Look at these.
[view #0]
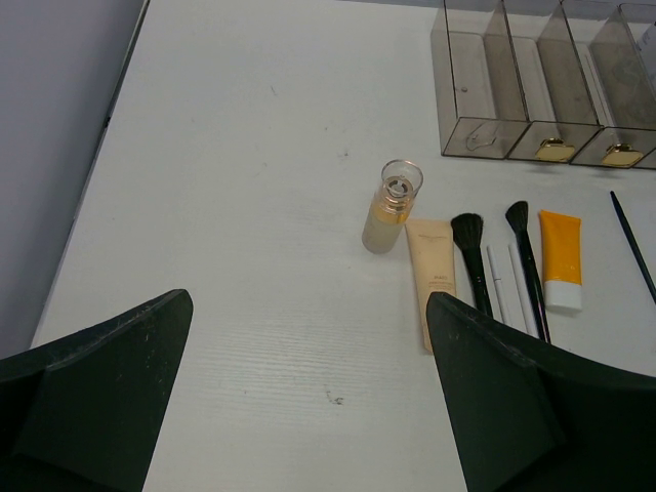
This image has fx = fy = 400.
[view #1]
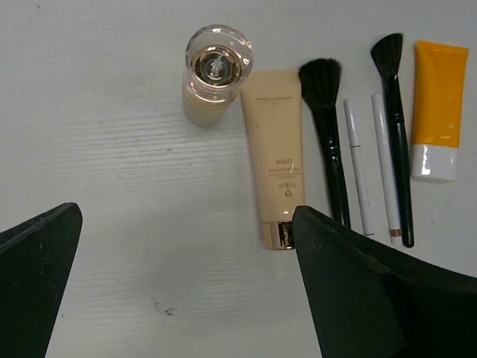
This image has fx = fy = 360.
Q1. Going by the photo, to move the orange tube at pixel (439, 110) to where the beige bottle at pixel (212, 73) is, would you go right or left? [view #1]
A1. Left.

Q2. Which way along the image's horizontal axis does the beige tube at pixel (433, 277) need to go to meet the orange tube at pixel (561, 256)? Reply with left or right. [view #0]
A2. Right.

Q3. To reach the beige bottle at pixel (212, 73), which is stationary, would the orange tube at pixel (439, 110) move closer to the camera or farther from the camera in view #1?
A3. Closer.

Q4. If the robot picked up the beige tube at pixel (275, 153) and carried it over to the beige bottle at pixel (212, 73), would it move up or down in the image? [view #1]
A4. Up.

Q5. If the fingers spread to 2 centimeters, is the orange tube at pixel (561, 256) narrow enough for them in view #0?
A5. No.

